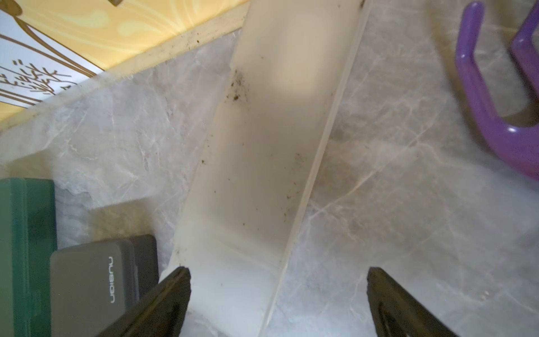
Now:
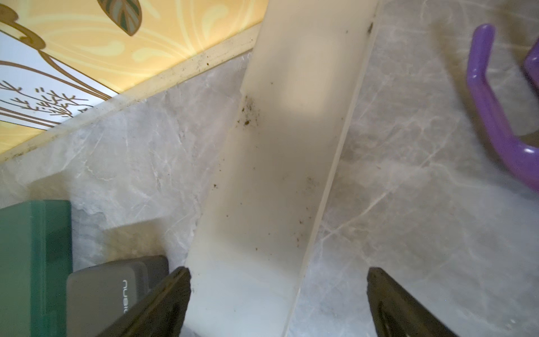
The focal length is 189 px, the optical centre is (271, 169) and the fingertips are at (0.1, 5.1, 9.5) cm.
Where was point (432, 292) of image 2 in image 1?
[414, 267]
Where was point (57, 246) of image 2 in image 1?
[40, 226]
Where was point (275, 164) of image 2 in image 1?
[264, 140]
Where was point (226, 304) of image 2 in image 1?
[214, 280]
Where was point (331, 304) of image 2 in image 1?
[317, 279]
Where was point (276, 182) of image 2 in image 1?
[264, 158]
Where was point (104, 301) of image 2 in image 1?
[90, 278]
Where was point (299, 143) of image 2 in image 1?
[288, 120]
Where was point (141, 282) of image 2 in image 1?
[128, 260]
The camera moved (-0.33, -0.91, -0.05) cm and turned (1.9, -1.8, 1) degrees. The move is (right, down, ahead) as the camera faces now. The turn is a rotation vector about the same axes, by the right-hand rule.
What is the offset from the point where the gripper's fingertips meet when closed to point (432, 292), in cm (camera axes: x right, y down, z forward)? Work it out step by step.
Same point in image 1: (414, 267)
Lens distortion: small
With the camera's turn undone = (414, 267) rotated by (-1.9, 1.8, -1) degrees = (428, 275)
Parallax in y = 275 - 292 = -17 px
Pixels from centre = 275 - 169 = 106 px
Depth = (focal length * move down - pixels from centre * move ahead) / parallax = (189 * (-0.91) - 106 * (-0.05)) / (-17) = (-171.99 - (-5.3)) / (-17) = -166.69 / (-17) = 9.8 cm
Right of the camera ~ 8.4 cm
Down from the camera ~ 6.0 cm
From the fingertips = (right, down, depth) - fingertips = (8.4, 6.0, 9.8) - (0.1, 5.1, 9.5) = (8.3, 0.9, 0.3) cm
If I closed now, would that point be between the fingertips? no
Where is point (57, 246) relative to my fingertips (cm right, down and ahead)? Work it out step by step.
Same point in image 1: (40, 226)
Lens distortion: small, but non-square pixels can throw off triangulation
Estimated depth ~ 17.0 cm
Right of the camera ~ -19.3 cm
Down from the camera ~ 6.5 cm
From the fingertips = (right, down, depth) - fingertips = (-19.3, 6.5, 17.0) - (0.1, 5.1, 9.5) = (-19.4, 1.4, 7.5) cm
If I closed now, would that point be between the fingertips? no
